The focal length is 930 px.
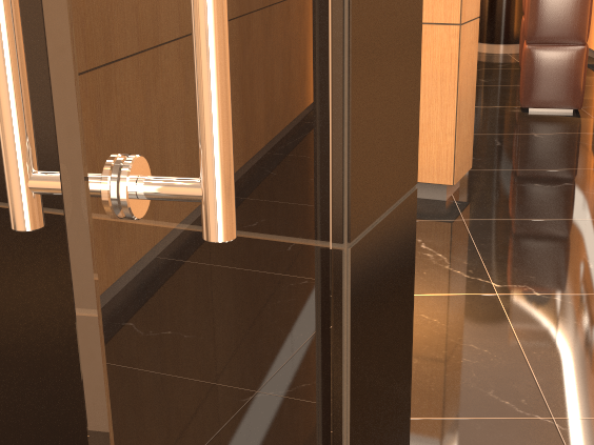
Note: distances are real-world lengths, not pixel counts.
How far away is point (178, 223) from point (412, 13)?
1.03 metres

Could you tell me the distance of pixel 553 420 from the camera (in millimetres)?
2791

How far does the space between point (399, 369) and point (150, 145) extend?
1272mm

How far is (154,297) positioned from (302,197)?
0.56m

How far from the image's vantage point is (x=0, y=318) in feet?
6.11

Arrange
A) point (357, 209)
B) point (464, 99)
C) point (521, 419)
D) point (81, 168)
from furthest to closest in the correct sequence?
point (464, 99)
point (521, 419)
point (357, 209)
point (81, 168)

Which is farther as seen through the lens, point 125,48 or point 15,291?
point 15,291

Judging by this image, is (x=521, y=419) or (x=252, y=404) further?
(x=521, y=419)

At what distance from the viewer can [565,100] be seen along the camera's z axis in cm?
721

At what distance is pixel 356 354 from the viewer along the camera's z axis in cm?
161

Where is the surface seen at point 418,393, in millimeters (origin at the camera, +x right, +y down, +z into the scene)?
(390, 551, 2967)

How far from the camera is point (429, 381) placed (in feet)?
10.00

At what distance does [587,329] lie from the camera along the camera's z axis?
3416 mm

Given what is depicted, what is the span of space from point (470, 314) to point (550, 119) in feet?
12.7

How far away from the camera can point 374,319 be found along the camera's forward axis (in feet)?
5.54

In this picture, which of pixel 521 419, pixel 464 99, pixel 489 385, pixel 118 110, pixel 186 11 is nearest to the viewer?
pixel 118 110

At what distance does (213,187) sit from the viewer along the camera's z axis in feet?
2.15

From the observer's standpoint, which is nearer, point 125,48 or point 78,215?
point 78,215

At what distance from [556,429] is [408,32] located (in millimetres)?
1535

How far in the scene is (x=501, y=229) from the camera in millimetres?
4547

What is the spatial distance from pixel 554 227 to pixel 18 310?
3.28m

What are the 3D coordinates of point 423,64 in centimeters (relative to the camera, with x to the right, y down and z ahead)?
(65, -81, 482)

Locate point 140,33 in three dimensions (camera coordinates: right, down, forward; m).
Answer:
(-0.11, -0.14, 0.69)
